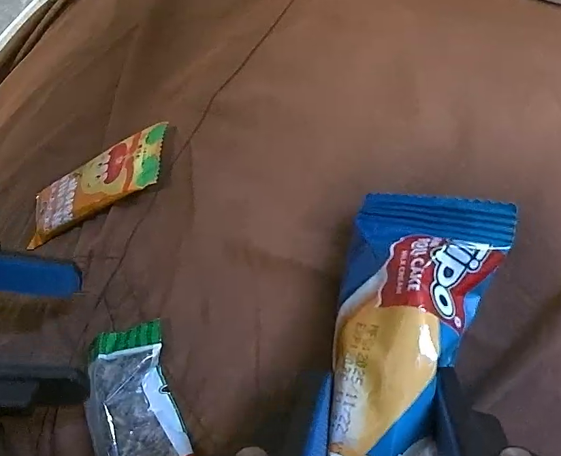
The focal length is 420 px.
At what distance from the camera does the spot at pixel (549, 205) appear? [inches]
Looks like 5.4 inches.
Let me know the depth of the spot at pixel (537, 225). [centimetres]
Around 13.6 centimetres.
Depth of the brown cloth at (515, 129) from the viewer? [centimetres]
16.0 centimetres.
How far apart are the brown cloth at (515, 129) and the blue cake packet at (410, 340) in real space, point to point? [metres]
Close to 0.119 metres.
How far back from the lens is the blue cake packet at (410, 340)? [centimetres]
Roughly 9.7 centimetres.
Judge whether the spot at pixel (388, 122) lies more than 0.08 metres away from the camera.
Yes.
